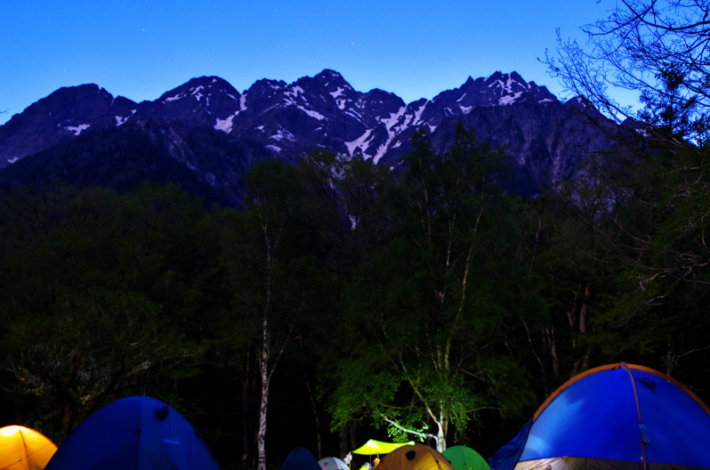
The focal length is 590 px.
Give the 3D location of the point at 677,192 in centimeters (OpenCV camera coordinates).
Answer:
(466, -61, 822)

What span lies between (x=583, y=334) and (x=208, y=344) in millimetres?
15525

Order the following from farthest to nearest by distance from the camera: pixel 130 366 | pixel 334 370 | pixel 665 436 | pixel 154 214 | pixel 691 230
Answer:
1. pixel 154 214
2. pixel 334 370
3. pixel 130 366
4. pixel 665 436
5. pixel 691 230

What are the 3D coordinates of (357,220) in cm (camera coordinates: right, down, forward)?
(14, -74, 2978)

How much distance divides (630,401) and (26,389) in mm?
19341

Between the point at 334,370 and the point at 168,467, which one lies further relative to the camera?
the point at 334,370

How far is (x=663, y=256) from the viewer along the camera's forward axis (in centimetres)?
884

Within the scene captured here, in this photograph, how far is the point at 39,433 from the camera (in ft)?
61.2

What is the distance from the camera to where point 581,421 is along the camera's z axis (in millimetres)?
10817

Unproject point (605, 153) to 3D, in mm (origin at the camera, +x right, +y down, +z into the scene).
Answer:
(3730, -1213, 8561)

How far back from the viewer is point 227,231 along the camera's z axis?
30.6 meters

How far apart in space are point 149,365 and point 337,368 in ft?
22.9

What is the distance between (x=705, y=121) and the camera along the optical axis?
25.6 ft

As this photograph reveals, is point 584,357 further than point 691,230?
Yes

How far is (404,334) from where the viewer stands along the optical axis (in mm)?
21221

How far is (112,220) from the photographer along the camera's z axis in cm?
3401

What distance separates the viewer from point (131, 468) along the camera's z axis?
10.8 metres

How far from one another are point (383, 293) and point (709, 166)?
14.5 m

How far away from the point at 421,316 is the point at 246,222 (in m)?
8.92

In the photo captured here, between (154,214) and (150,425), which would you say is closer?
(150,425)

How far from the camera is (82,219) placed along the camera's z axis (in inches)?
1276

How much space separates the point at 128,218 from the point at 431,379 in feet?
74.1

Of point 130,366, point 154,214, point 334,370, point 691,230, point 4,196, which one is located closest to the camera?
point 691,230
